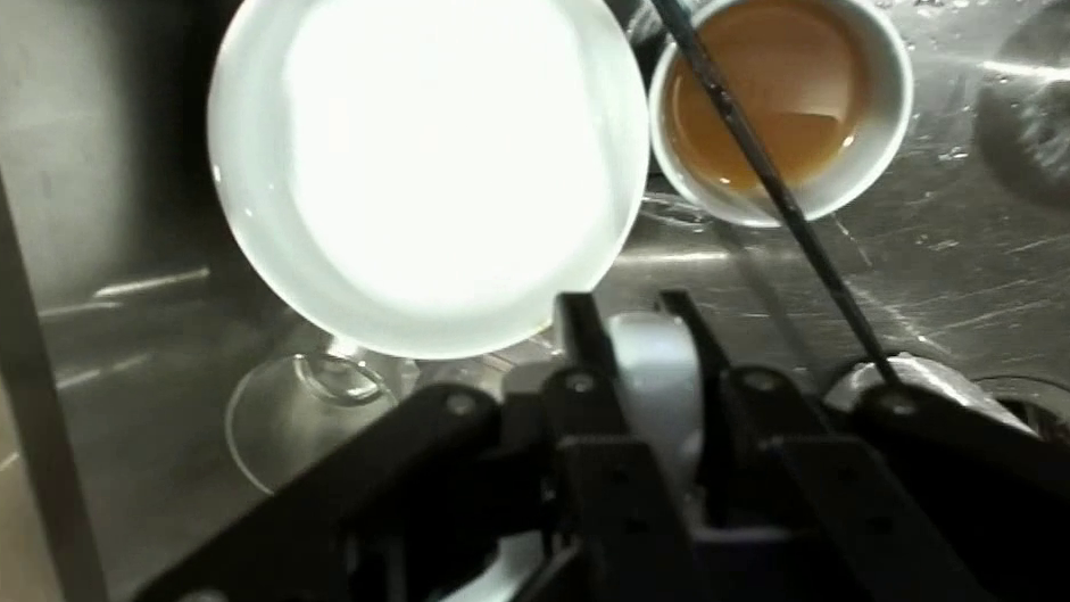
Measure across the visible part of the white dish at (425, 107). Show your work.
Real span ≈ 15.9 cm
Edges: (208, 133), (645, 133)
Apparent span = 645 - 208 = 437 px
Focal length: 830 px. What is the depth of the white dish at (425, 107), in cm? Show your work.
Depth = focal length * real span / apparent span = 830 * 15.9 / 437 = 30.2 cm
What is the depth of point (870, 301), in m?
0.391
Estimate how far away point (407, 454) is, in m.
0.109
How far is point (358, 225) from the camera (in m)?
0.312
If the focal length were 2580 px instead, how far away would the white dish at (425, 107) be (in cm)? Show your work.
Depth = focal length * real span / apparent span = 2580 * 15.9 / 437 = 93.9 cm
